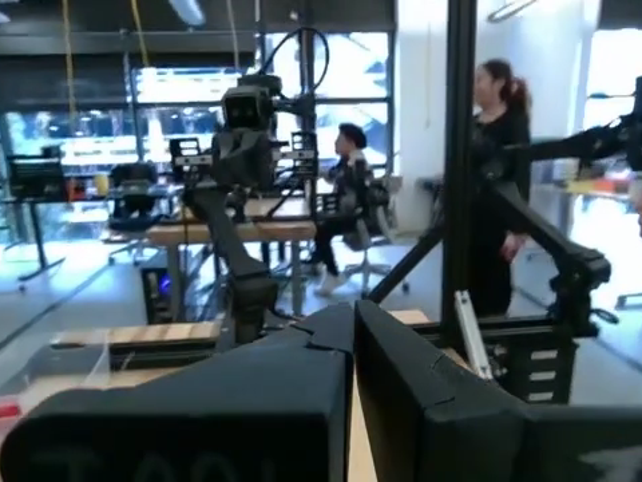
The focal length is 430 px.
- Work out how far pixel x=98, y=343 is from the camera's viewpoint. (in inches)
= 29.2
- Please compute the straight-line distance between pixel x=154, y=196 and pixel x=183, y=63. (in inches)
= 56.0
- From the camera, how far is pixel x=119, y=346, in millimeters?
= 783
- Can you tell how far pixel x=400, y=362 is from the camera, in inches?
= 2.8
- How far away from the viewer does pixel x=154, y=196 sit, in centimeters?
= 371.0
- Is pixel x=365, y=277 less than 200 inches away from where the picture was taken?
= Yes.
